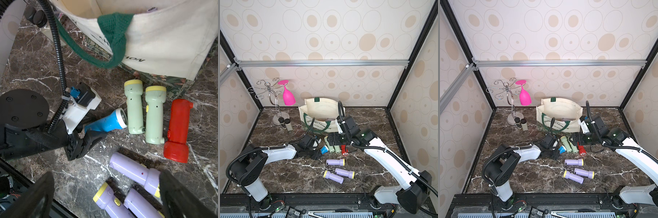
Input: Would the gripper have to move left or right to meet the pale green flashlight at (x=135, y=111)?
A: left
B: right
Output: B
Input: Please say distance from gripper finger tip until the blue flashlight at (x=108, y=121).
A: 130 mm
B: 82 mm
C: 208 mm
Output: C
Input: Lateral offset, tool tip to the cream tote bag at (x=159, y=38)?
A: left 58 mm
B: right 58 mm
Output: B
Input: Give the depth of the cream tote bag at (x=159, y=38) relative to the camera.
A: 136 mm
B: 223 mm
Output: A
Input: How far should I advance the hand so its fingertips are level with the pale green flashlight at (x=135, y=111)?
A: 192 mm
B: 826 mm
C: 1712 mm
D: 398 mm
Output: A
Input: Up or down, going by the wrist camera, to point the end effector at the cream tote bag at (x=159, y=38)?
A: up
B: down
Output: A
